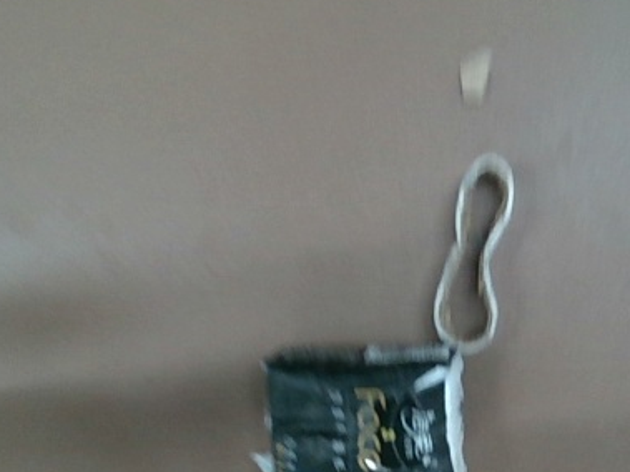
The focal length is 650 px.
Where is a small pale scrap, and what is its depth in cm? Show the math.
Pixel: (477, 62)
Edges: (476, 50), (476, 105)
Span in the image = 105 - 50 = 55 px
Actual span ≈ 2.1 cm
Depth = focal length · actual span / span in the image = 650 · 2.1 / 55 = 24.8 cm
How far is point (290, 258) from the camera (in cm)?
26.7
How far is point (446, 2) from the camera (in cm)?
25.1
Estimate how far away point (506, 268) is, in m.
0.256
